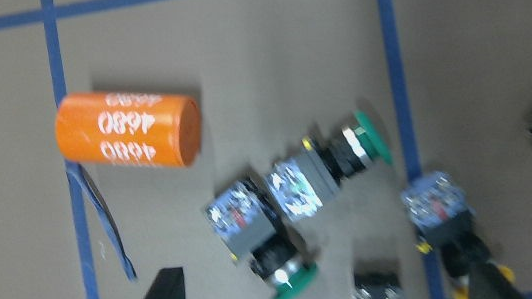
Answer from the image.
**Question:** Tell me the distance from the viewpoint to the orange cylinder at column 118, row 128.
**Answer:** 0.287 meters

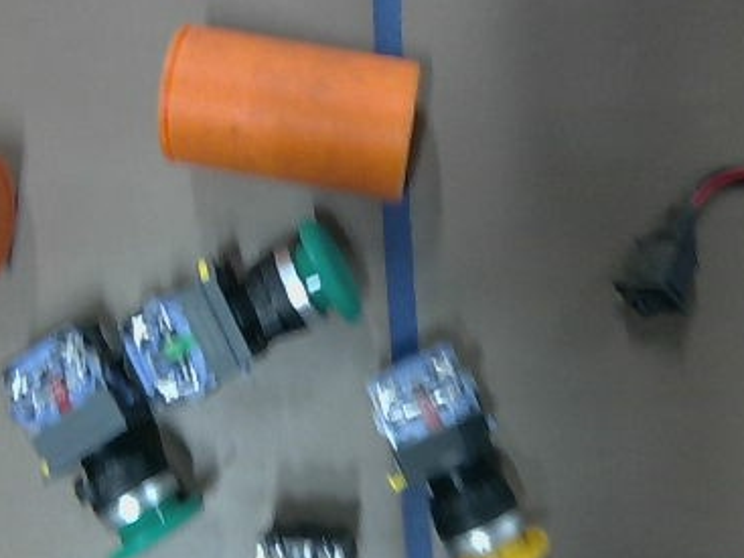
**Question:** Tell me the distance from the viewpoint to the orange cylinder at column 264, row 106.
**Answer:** 0.299 meters

